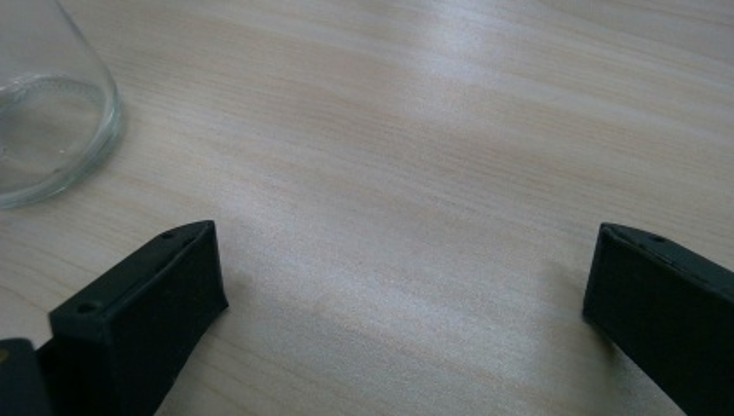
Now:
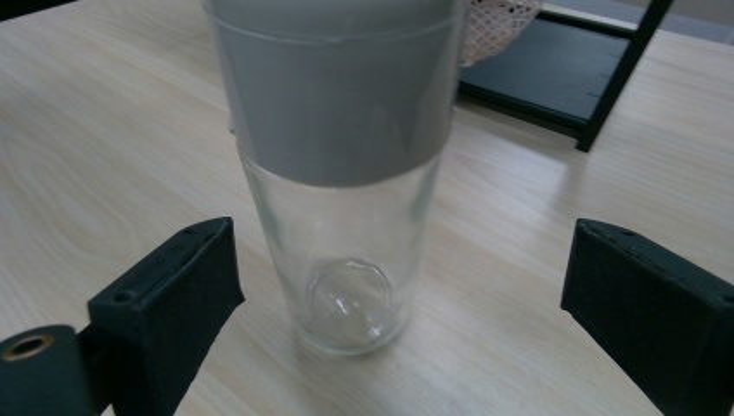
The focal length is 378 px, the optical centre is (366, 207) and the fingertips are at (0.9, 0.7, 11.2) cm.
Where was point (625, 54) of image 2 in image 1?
out of view
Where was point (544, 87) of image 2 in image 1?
out of view
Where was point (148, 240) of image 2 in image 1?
out of view
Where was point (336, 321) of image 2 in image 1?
[5, 169]
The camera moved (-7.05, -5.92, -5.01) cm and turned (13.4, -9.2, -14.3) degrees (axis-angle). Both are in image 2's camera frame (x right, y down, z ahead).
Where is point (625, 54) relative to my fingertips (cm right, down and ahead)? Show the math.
Same point in image 1: out of view, so can't triangulate
Depth ≈ 23.4 cm
Right of the camera ≈ 16.3 cm
Down from the camera ≈ -9.6 cm
Offset = (right, down, depth) − fingertips = (16.3, -9.6, 23.4) − (0.9, 0.7, 11.2) = (15.4, -10.3, 12.2) cm
Is that point where the fingertips would close? no
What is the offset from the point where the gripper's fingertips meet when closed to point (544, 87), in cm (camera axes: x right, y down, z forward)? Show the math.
Same point in image 1: out of view, so can't triangulate
Depth ≈ 31.5 cm
Right of the camera ≈ 15.0 cm
Down from the camera ≈ -10.1 cm
Offset = (right, down, depth) − fingertips = (15.0, -10.1, 31.5) − (0.9, 0.7, 11.2) = (14.1, -10.8, 20.3) cm
Is that point where the fingertips would close? no
